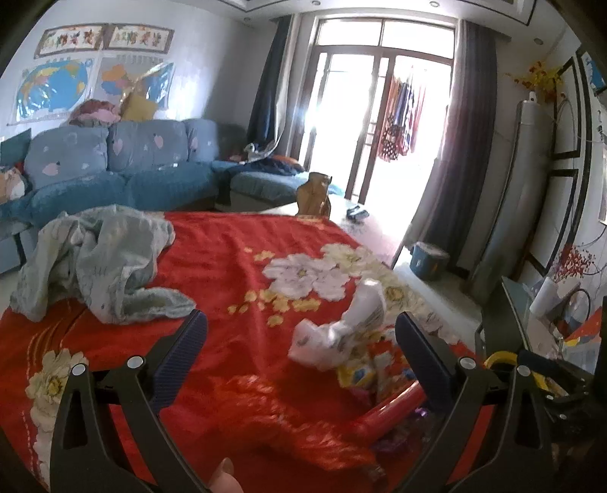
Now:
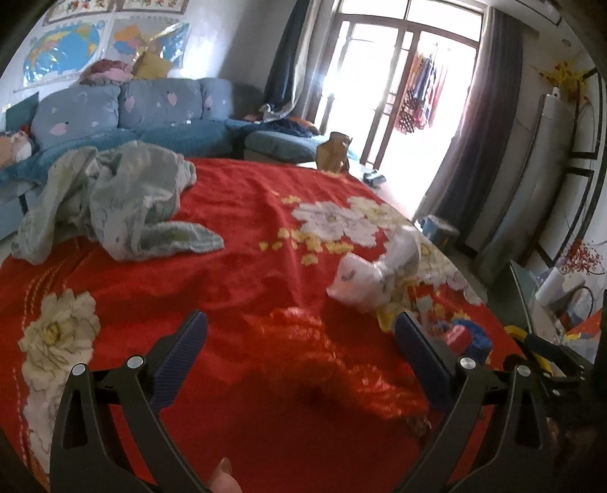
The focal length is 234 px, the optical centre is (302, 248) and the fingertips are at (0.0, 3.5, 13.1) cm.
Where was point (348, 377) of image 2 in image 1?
[292, 436]
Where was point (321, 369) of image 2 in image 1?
[267, 429]
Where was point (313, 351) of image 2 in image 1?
[258, 415]
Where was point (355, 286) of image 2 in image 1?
[309, 350]
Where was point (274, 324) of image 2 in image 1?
[231, 389]
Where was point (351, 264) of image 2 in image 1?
[305, 330]
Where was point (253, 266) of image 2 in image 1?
[221, 330]
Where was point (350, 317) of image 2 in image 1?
[309, 376]
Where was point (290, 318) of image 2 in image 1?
[242, 385]
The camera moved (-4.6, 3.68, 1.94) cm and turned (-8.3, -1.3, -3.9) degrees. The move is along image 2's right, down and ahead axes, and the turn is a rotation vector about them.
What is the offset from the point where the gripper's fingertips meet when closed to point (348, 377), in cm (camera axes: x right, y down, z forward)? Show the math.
In image 1: (292, 436)
Lens distortion: too large to triangulate
Depth ~ 14.3 cm
Right of the camera ~ 3.2 cm
Down from the camera ~ 9.0 cm
Offset = (right, down, depth) - fingertips = (3.2, 9.0, 14.3) - (0.0, 3.5, 13.1) = (3.2, 5.5, 1.2) cm
Between the fingers? no
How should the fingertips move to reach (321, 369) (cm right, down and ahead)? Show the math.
In image 1: (267, 429)
Lens distortion: too large to triangulate
Depth ~ 13.8 cm
Right of the camera ~ 1.3 cm
Down from the camera ~ 7.9 cm
Offset = (right, down, depth) - fingertips = (1.3, 7.9, 13.8) - (0.0, 3.5, 13.1) = (1.3, 4.4, 0.7) cm
Between the fingers? no
